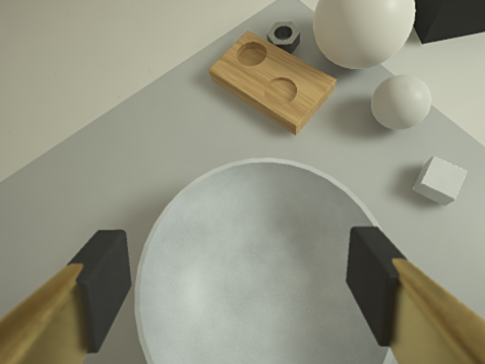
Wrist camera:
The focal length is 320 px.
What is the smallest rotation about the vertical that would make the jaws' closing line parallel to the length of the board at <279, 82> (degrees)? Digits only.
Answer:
41
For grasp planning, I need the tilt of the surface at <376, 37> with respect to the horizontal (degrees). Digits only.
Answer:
64
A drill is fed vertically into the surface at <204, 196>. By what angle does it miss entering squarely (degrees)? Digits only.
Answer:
64
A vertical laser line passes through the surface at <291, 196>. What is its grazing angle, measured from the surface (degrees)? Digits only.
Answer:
41
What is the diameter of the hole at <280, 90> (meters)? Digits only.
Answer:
0.027
